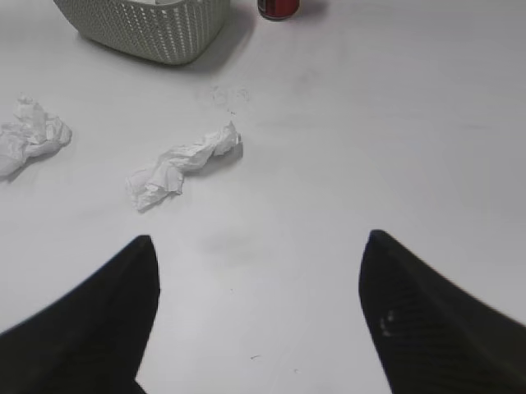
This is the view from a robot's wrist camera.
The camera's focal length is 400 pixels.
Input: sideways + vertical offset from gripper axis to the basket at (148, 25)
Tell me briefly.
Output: Go 10.9 centimeters to the left and 4.8 centimeters up.
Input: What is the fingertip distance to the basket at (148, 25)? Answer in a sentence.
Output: The gap from the gripper tips to the basket at (148, 25) is around 37.1 centimeters.
